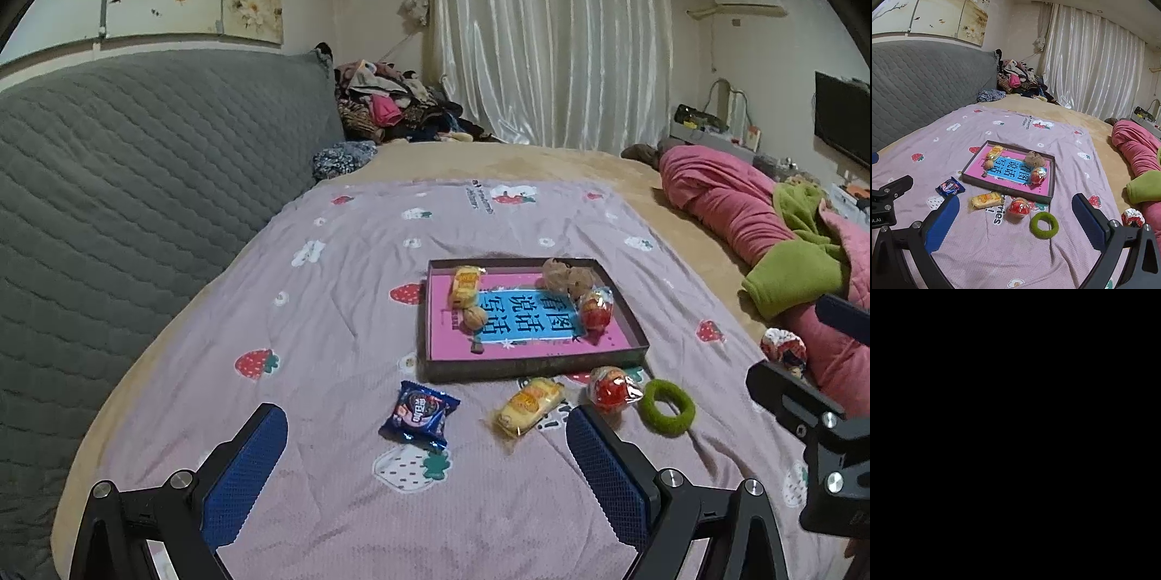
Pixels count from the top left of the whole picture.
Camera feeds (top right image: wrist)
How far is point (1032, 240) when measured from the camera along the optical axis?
26.9cm

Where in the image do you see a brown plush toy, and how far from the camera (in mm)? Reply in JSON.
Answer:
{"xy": [1035, 158], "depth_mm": 492}

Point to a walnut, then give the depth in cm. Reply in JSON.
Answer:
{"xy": [988, 165], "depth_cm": 47.8}

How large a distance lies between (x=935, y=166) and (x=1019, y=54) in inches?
107.17

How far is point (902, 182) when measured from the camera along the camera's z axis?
0.373 feet

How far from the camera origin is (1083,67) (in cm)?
207.5

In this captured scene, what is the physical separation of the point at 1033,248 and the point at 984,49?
2.156 m

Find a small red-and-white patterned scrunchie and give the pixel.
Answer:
(1132, 216)

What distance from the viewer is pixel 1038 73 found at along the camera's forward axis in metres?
2.455

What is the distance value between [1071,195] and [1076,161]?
8.55 inches

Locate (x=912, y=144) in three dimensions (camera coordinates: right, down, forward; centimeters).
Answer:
(-49.4, -1.2, 51.3)

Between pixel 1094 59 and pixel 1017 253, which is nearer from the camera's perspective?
pixel 1017 253

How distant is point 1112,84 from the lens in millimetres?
2081

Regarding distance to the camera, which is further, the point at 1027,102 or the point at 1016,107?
the point at 1027,102

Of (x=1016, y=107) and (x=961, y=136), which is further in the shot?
(x=1016, y=107)

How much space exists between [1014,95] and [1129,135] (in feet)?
4.828

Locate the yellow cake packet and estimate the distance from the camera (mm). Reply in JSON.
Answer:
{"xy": [987, 200], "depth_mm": 346}

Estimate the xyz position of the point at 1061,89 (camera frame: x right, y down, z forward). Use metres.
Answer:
(0.834, -1.039, 2.346)

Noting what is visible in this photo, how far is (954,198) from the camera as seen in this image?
100 millimetres

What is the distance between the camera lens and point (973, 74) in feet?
3.911

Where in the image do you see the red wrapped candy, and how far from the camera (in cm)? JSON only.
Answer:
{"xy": [1019, 208], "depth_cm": 30.7}

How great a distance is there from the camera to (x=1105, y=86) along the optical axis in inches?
84.66

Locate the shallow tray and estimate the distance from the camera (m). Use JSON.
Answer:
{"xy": [1004, 191], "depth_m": 0.404}
